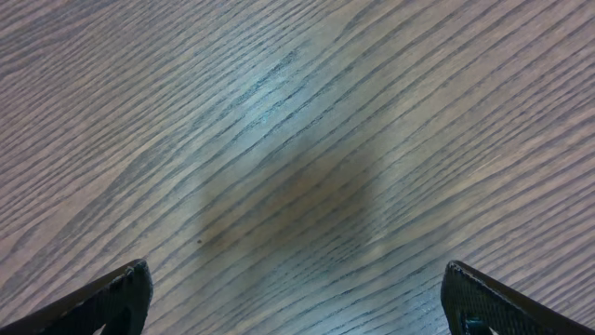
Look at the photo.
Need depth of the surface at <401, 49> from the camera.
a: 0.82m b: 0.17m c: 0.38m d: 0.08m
b: 0.17m
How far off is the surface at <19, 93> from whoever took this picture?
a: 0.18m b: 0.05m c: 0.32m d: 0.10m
a: 0.18m
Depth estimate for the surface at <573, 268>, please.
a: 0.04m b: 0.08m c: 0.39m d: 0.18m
d: 0.18m
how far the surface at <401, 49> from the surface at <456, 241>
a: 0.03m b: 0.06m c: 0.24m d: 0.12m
d: 0.12m
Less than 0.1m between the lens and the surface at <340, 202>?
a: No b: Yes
a: No
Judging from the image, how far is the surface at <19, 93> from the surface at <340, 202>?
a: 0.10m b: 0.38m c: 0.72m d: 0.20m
d: 0.20m
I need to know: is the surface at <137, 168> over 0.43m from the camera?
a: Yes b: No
b: No
